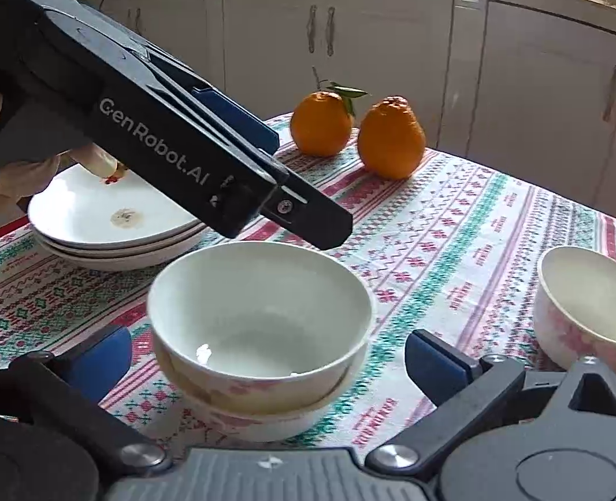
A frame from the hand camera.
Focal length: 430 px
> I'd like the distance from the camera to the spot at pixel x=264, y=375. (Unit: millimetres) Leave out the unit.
240
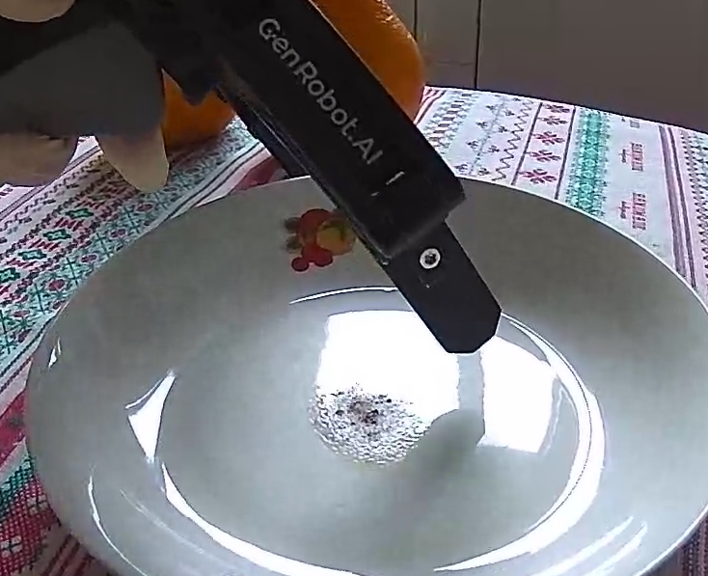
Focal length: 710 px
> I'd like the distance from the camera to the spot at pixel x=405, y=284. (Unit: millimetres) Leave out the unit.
166
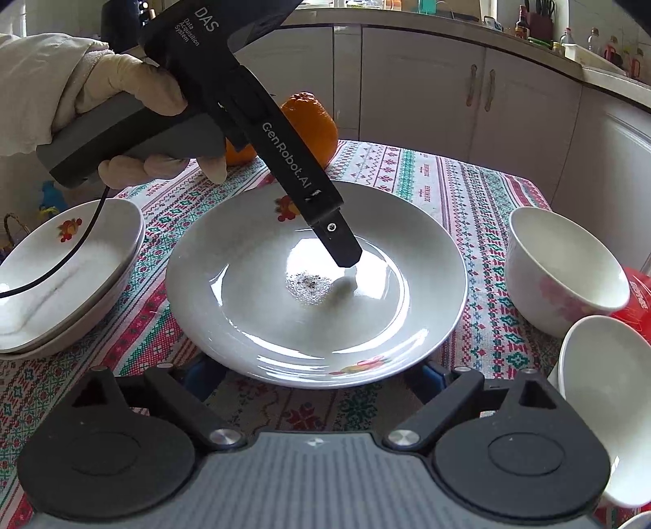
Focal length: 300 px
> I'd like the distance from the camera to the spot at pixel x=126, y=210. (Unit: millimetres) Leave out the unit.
219
